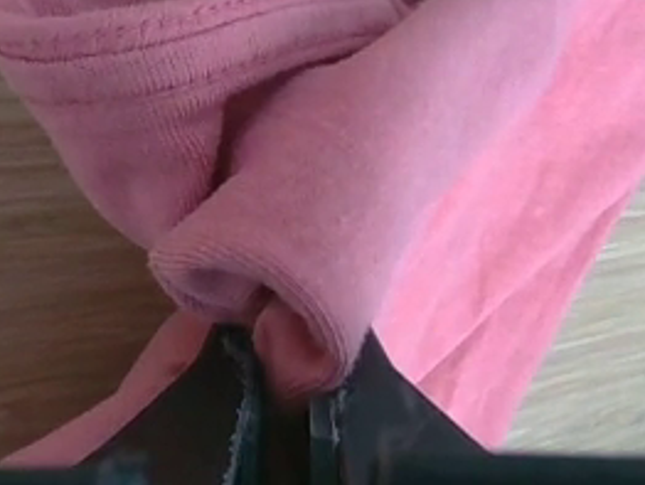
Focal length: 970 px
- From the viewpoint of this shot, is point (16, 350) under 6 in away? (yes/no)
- no
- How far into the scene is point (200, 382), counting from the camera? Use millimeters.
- 100 mm.
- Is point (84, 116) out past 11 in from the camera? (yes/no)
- no
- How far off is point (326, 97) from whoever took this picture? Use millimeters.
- I'd estimate 144 mm.
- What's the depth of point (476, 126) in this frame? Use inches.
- The depth is 6.6 in.
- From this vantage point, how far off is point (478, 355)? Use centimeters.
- Around 30.0 cm.
